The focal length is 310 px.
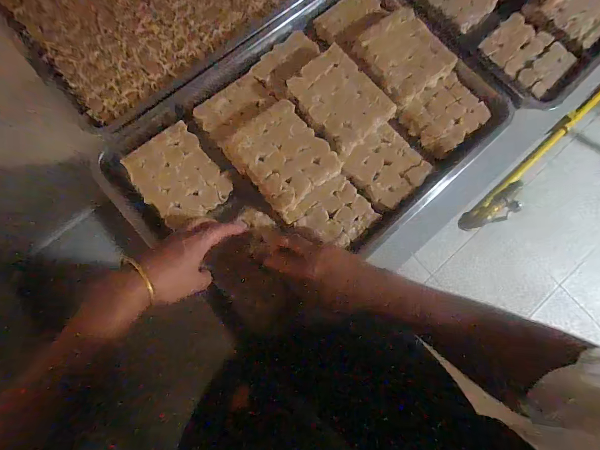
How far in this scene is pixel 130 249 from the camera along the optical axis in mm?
425

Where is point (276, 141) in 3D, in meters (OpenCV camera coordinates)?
(-0.035, -0.126, 0.471)

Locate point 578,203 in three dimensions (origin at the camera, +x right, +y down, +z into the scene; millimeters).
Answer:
(1384, -107, 1554)

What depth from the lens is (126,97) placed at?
49.6 cm

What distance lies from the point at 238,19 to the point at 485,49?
0.432 metres

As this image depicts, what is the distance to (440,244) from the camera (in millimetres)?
1338

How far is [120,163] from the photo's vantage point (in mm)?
474

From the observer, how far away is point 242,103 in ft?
1.663

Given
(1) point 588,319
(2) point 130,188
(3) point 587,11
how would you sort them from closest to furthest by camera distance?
(2) point 130,188
(3) point 587,11
(1) point 588,319

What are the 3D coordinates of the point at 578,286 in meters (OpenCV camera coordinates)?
(1.269, 0.281, 1.424)

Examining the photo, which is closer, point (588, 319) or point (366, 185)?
point (366, 185)

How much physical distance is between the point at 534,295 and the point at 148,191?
1.646 m

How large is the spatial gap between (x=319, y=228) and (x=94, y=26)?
49.4 cm

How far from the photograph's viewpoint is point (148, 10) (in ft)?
1.723

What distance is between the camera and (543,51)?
0.557m

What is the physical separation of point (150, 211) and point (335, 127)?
1.014 ft

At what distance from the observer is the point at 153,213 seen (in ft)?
1.532

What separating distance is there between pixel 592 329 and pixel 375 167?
1.515m

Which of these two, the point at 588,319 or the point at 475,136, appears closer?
the point at 475,136

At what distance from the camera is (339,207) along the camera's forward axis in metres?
0.489

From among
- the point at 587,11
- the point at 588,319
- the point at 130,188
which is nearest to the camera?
the point at 130,188

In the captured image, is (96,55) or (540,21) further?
(540,21)

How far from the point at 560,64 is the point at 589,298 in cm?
134.8
